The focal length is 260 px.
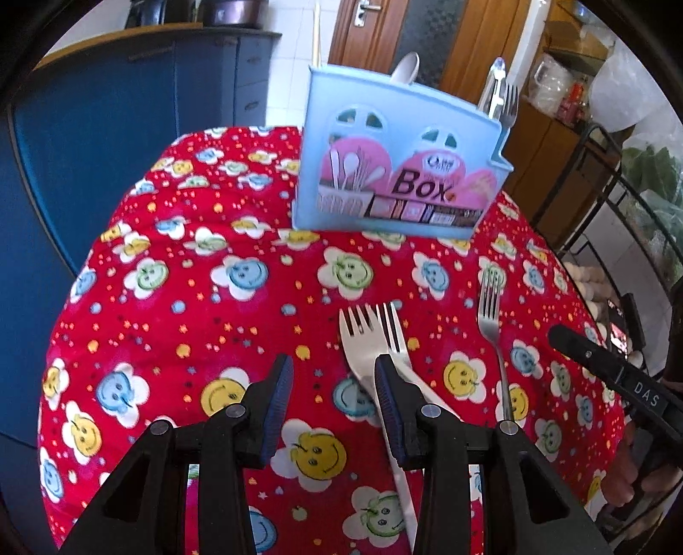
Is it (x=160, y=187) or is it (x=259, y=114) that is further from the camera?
(x=259, y=114)

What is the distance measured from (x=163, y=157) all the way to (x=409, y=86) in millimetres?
349

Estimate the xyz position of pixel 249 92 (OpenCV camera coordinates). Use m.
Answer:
(-0.382, -0.883, 0.870)

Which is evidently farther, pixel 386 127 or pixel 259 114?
pixel 259 114

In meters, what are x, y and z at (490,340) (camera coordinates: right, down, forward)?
(0.124, 0.038, 0.184)

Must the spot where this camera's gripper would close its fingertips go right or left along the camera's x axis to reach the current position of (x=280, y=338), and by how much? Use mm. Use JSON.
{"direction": "left", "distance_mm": 34}

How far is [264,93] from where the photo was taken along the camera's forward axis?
102.6 centimetres

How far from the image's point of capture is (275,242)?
0.204 metres

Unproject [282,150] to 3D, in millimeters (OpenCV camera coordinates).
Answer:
(-75, -197, 323)

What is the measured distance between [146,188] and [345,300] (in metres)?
0.274

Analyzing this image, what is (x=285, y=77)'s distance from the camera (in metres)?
0.989

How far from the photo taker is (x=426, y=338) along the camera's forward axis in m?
0.174

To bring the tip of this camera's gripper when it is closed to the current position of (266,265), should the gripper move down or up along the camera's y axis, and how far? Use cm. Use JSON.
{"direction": "up", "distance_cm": 5.3}

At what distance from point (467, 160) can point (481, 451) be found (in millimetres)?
198

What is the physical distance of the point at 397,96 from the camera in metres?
0.131

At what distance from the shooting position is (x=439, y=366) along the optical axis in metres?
0.163

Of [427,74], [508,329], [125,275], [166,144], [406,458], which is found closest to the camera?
[406,458]

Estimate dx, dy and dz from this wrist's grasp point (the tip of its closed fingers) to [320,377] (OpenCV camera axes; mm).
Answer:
(-9, 15, 17)

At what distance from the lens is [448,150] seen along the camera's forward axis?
16.3cm

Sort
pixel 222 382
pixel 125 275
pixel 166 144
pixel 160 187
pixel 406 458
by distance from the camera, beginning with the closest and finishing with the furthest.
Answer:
pixel 406 458 → pixel 222 382 → pixel 125 275 → pixel 160 187 → pixel 166 144

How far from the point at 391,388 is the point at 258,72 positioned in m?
1.338

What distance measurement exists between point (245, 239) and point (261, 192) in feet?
0.252

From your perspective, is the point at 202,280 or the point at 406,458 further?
the point at 202,280

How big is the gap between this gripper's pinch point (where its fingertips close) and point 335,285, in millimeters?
65

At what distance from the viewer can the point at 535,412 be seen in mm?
147

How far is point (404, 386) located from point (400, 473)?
0.068 meters

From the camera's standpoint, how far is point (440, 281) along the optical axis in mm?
209
